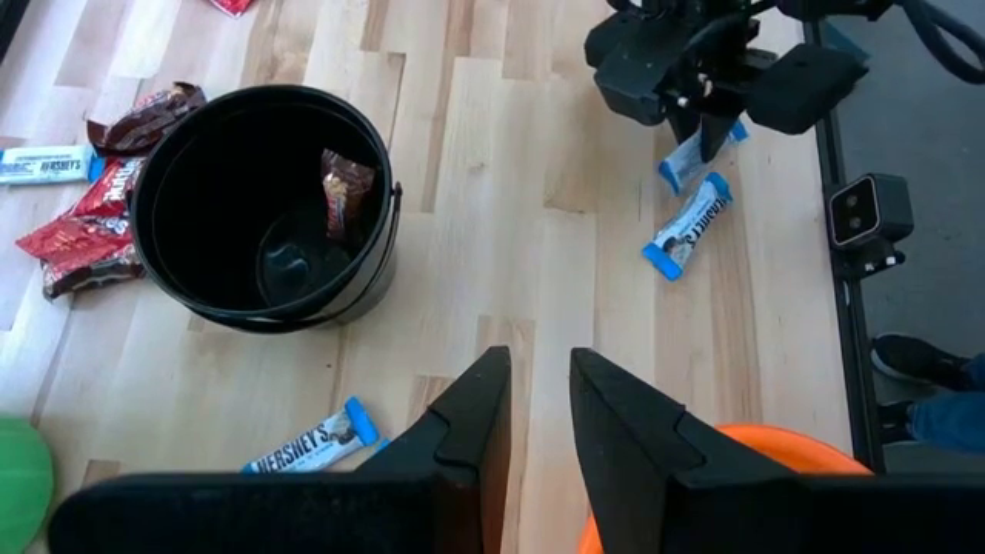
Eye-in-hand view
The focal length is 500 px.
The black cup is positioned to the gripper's left.
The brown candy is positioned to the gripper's left.
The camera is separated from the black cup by 38.0 cm.
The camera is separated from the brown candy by 33.4 cm.
